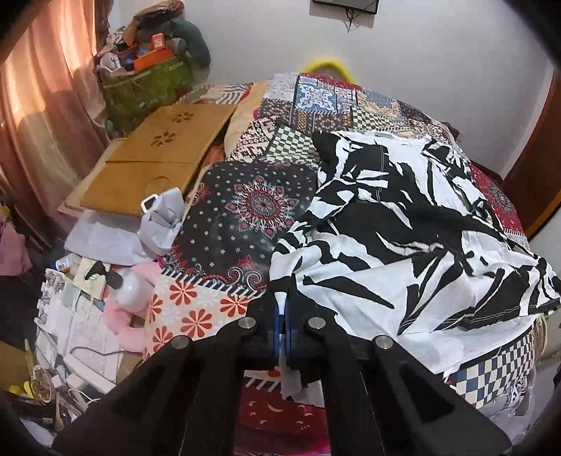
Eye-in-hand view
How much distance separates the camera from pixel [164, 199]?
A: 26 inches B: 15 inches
B
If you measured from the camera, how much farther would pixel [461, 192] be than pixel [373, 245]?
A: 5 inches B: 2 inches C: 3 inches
C
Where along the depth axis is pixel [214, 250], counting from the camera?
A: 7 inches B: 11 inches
B
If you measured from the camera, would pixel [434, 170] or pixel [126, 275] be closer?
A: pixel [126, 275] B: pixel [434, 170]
A
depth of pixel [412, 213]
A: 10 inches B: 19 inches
A
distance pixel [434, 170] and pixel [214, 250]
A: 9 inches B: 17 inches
B
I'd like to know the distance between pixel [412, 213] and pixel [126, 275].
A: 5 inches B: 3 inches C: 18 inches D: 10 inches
C
